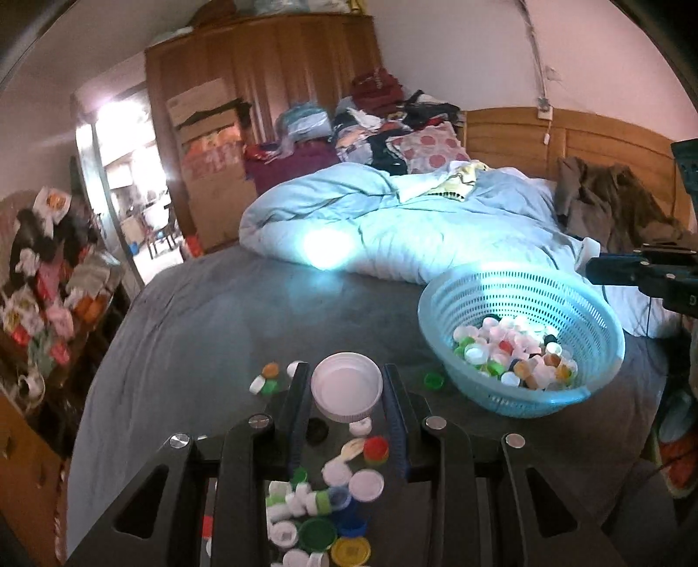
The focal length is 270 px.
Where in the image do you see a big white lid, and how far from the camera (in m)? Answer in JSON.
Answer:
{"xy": [347, 384], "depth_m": 0.110}

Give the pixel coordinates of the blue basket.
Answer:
(580,393)

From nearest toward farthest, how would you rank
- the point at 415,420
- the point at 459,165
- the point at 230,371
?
the point at 415,420
the point at 230,371
the point at 459,165

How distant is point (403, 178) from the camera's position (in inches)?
42.13

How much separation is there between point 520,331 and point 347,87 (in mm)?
2205

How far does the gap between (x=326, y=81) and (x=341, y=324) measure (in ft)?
6.826

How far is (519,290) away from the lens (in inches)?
18.37

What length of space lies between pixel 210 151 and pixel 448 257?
5.015 ft

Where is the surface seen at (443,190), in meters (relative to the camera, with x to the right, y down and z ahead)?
(0.393, -0.442, 0.958)

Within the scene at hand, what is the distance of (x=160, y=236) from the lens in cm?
350.3

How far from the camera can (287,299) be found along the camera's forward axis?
2.227 ft

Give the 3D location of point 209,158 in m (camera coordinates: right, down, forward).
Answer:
(-0.830, -0.873, 1.330)

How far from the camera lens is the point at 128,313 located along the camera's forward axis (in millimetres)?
761

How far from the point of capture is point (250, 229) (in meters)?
0.922

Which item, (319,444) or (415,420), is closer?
(415,420)

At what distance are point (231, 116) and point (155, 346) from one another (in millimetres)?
1444

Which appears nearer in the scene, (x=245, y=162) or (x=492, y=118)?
(x=492, y=118)

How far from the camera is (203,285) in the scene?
0.842 metres

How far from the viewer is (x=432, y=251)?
2.036 feet
